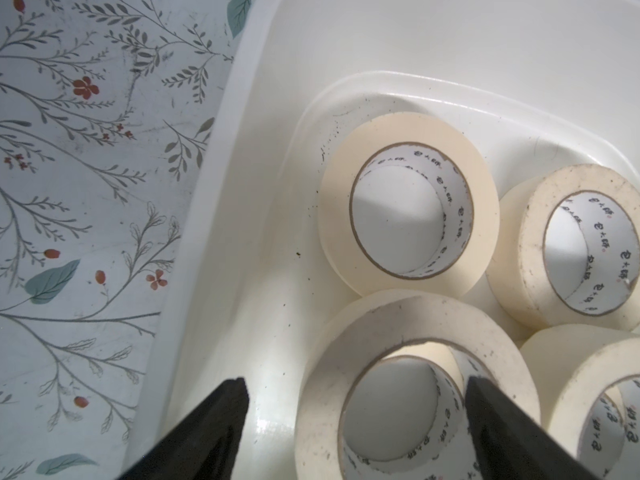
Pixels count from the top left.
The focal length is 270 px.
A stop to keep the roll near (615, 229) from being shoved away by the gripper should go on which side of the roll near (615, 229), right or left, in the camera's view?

Right.

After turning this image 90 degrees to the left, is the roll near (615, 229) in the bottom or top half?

Top.

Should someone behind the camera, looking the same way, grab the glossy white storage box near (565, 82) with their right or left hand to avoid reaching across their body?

Right.

